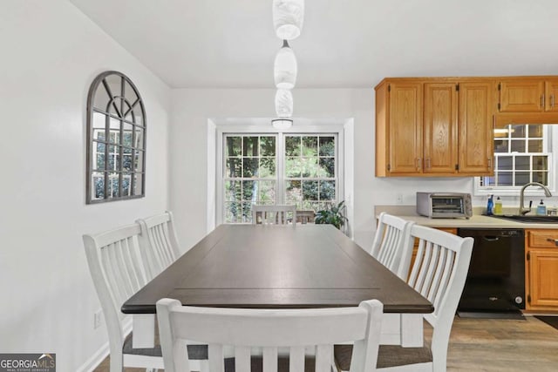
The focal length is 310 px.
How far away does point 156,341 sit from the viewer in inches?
74.9

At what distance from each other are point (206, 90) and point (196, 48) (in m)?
1.13

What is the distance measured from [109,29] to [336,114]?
7.68 feet

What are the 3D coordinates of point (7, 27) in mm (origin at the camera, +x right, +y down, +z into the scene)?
(-1262, -737, 1458)

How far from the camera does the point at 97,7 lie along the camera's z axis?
1957mm

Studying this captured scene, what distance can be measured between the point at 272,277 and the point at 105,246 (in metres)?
0.69

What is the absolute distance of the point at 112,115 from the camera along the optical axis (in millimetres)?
2334

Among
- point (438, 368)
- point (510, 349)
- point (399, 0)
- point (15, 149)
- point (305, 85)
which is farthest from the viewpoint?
point (305, 85)

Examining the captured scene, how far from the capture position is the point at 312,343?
0.62 meters

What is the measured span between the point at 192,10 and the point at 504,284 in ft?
11.2

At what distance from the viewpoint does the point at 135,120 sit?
8.89 feet

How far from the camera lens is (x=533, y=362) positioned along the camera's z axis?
7.20 ft

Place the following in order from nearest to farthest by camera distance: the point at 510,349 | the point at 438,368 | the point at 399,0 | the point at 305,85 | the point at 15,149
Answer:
the point at 438,368
the point at 15,149
the point at 399,0
the point at 510,349
the point at 305,85

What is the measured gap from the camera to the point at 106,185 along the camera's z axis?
2.27 m

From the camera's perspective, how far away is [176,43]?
2453 millimetres

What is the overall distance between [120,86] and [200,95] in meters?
1.27

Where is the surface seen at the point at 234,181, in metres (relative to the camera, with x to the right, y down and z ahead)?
(-0.61, -0.06, 4.25)

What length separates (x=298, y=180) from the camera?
14.0ft

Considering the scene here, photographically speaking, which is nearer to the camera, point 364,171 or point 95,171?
point 95,171

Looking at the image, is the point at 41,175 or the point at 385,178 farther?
the point at 385,178

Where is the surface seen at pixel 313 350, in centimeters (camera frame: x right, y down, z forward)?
(14, 66, 125)

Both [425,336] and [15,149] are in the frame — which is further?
[425,336]

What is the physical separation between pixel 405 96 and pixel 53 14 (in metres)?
2.96
